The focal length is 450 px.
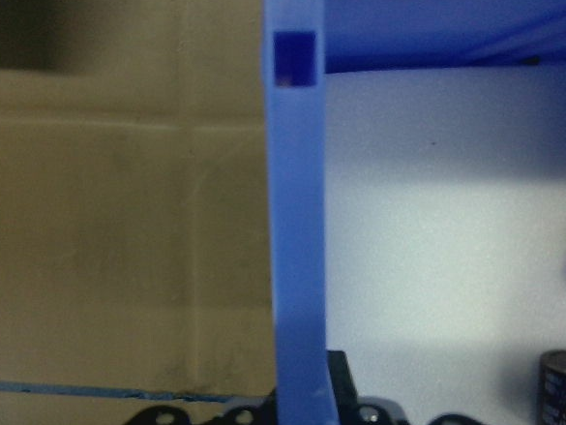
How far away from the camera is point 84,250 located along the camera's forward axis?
0.362 meters

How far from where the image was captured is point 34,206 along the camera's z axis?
35.3cm

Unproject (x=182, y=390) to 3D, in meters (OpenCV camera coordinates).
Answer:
(-0.089, 0.157, 0.393)

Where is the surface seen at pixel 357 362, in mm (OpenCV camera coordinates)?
(48, 97, 287)

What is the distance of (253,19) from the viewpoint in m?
0.320

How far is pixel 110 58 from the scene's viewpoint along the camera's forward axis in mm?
326

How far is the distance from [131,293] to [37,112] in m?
0.158

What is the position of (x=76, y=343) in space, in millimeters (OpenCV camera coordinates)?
(-177, 112, 382)

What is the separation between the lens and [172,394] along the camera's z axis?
1.292 ft

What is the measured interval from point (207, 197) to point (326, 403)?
264 millimetres

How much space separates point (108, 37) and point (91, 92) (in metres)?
0.042

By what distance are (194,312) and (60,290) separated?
0.112 metres

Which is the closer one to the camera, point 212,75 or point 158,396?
point 212,75

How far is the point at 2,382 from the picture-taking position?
392mm

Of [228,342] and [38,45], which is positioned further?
[228,342]

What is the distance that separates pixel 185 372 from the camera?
1.274 feet

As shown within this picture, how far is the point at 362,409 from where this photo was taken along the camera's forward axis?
117 millimetres

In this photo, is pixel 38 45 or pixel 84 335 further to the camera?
pixel 84 335

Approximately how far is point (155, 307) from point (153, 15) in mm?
227

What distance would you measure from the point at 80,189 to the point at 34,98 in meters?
0.074

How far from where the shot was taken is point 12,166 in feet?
1.133
